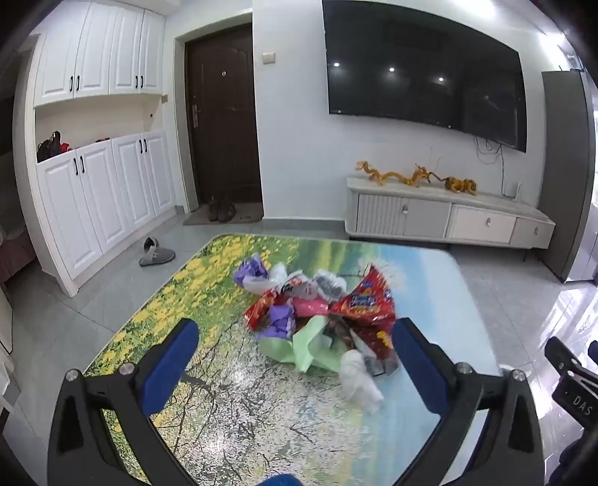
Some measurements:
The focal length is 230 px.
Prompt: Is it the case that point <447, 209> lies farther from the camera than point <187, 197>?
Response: no

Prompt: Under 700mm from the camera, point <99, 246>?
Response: no

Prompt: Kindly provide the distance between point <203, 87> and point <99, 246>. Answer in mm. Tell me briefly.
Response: The actual distance between point <203, 87> and point <99, 246> is close to 1775mm.

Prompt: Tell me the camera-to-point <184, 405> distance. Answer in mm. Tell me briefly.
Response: The camera is separated from point <184, 405> by 176mm.

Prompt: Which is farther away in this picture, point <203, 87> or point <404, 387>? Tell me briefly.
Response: Of the two, point <203, 87> and point <404, 387>, the farther is point <203, 87>.

